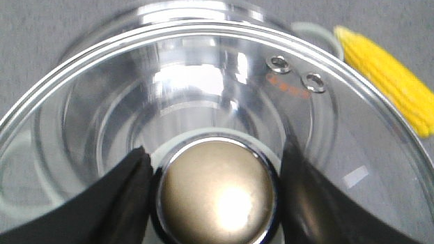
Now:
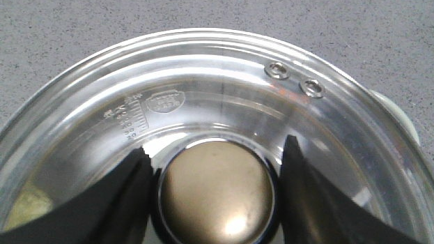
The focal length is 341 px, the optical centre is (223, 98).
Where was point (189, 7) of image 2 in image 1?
out of view
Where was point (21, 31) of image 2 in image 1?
[57, 4]
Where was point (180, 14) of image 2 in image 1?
out of view
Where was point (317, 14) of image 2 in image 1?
out of view
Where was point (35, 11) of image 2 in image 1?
out of view
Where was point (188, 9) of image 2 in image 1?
out of view
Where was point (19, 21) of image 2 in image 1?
out of view
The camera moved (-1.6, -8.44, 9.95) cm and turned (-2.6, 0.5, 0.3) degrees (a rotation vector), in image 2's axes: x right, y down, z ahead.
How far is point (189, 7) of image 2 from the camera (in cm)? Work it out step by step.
Match in image 1: out of view, so can't triangulate
Estimated depth: about 44.7 cm
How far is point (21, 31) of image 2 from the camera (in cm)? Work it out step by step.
Match in image 1: (57, 4)
Lens distortion: small
Corrected for the turn = (57, 4) rotated by (2.6, -0.5, -0.3) degrees = (50, -12)
Disparity in y = -12 - 31 = -43 px
Pixels from centre = -12 - 98 = -110 px
Depth = (focal length * move down - pixels from centre * move ahead) / disparity = (341 * (-8.44) - (-110) * 9.95) / (-43) = (-2878.04 - (-1094.5)) / (-43) = -1783.54 / (-43) = 41.5 cm
